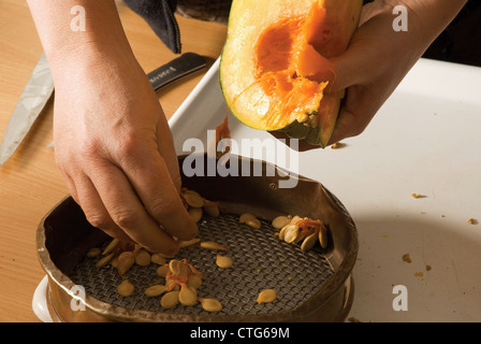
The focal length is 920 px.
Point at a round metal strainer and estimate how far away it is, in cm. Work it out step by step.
Position in the image: (231, 285)
Edge pixels: (46, 270), (355, 251)
Size in pixels = sqrt((355 - 46)^2 + (270 - 251)^2) = 310 px
True size ≈ 21.3 cm
Distance from the camera = focal length * true size / size in pixels = 920 * 21.3 / 310 = 63.2 cm
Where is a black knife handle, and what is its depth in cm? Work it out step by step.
Position in the image: (176, 70)
Edge pixels: (150, 82), (203, 57)
Size in pixels = sqrt((203 - 150)^2 + (82 - 57)^2) = 59 px
True size ≈ 5.3 cm
Distance from the camera = focal length * true size / size in pixels = 920 * 5.3 / 59 = 82.6 cm
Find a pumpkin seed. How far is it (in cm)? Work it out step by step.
Position in the image: (213, 245)
Edge pixels: (201, 243), (228, 249)
Size in pixels = sqrt((228 - 201)^2 + (249 - 243)^2) = 28 px
True size ≈ 2.0 cm
Distance from the camera = focal length * true size / size in pixels = 920 * 2.0 / 28 = 65.7 cm
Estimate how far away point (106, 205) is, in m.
0.572
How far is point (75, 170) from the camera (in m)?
0.577
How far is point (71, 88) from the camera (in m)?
0.582
